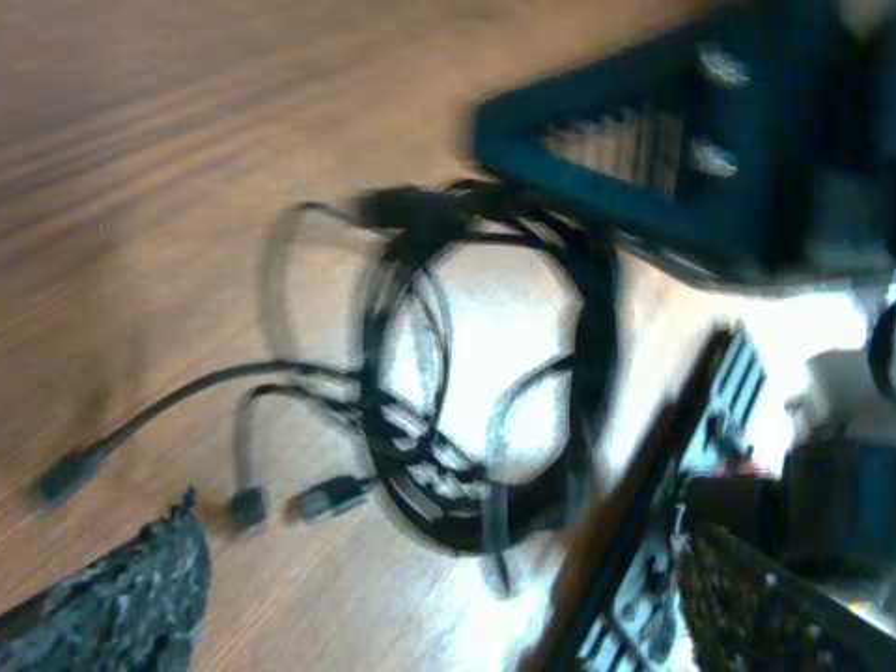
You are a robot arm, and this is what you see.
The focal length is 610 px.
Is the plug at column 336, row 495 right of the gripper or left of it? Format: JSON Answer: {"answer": "left"}
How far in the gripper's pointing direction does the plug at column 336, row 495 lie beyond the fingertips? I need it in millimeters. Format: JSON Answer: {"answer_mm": 153}
